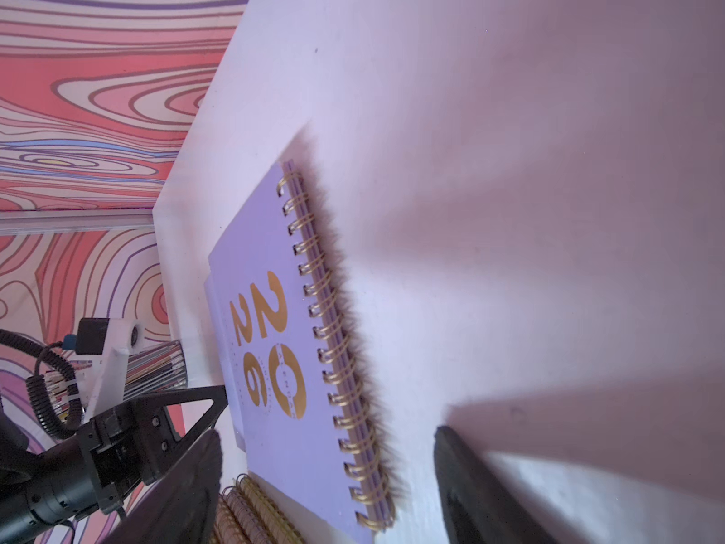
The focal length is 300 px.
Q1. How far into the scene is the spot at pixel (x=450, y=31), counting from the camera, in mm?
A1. 82 millimeters

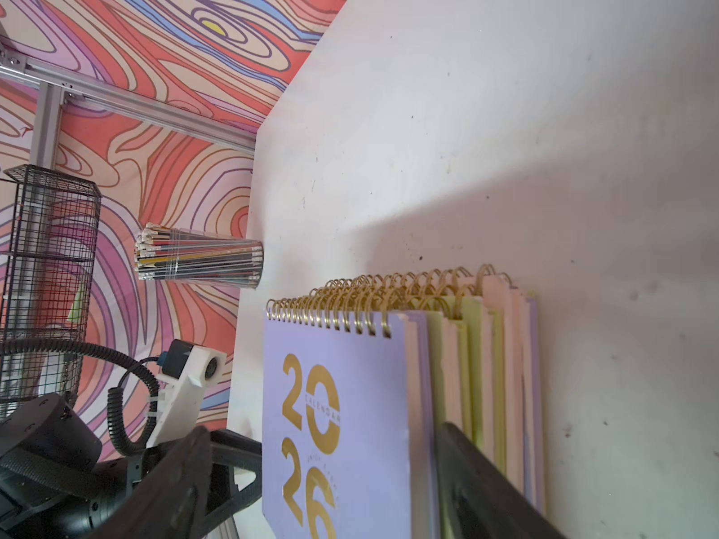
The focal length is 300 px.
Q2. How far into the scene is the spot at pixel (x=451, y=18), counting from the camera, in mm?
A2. 207 millimeters

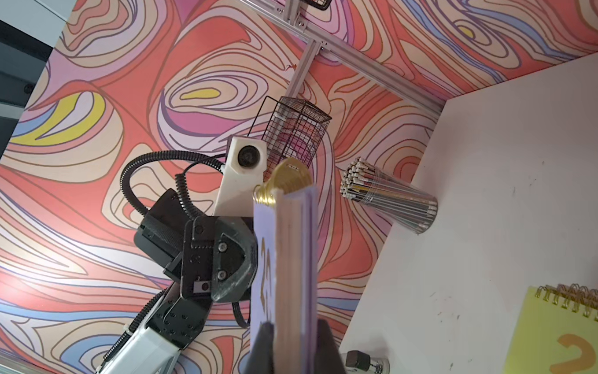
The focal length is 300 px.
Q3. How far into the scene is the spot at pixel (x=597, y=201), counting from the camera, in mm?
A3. 340 millimeters

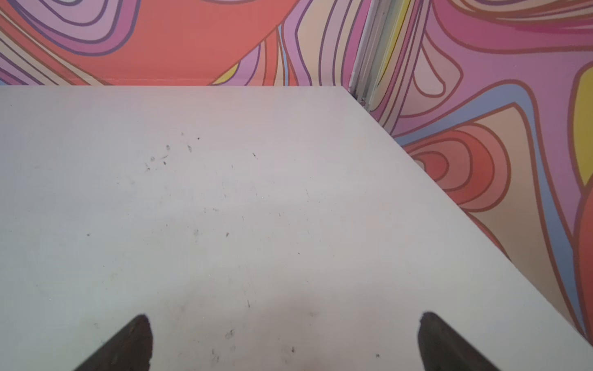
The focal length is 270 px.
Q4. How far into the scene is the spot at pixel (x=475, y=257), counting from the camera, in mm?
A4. 259 millimeters

